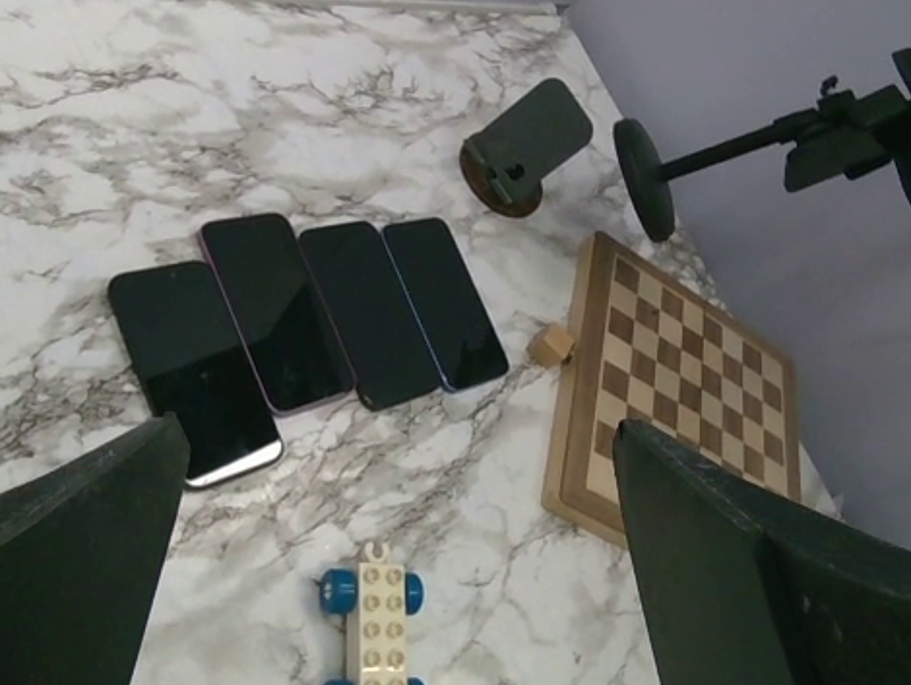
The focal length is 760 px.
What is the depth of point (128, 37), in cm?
56.7
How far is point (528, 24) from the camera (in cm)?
86.4
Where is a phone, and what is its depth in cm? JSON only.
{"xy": [173, 315], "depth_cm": 48.7}
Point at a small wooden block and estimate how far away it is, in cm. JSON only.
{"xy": [551, 348], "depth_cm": 63.9}
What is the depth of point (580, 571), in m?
0.59
